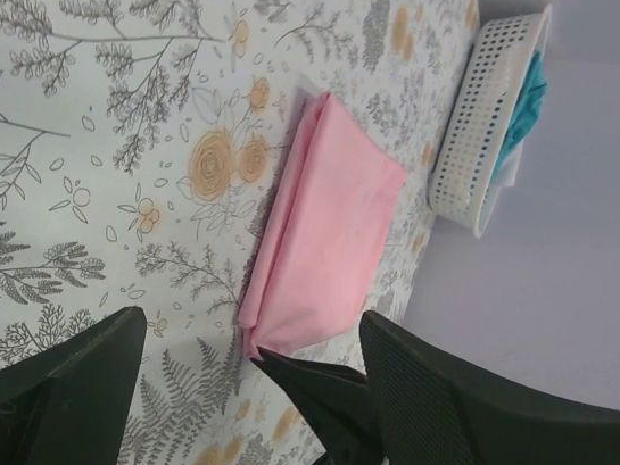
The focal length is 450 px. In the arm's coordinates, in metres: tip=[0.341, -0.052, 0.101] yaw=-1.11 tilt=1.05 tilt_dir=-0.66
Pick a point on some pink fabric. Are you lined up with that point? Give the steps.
Pink fabric: pixel (333, 209)
Spot straight below the gripper: (80, 254)
Gap right in the picture ≈ 0.220 m
Gap up in the picture ≈ -0.045 m (measured in the arm's xy plane; from this camera angle, the point appears above the landing spot)
Picture right, in the arm's axes = (cos(yaw), sin(yaw)) = (cos(-1.11), sin(-1.11)) = (0.445, -0.896)
Picture up, in the arm's axes = (-sin(yaw), cos(yaw)) = (0.896, 0.445)
Move = gap right × picture right + gap up × picture up = 0.220 × (0.445, -0.896) + (-0.045) × (0.896, 0.445) = (0.058, -0.217) m
Goal = tip + move = (0.341, -0.052) + (0.058, -0.217) = (0.399, -0.269) m
Distance to move = √(0.058² + (-0.217)²) = 0.225 m
Lined up (within 0.02 m)? 0.225 ≥ 0.02, so no
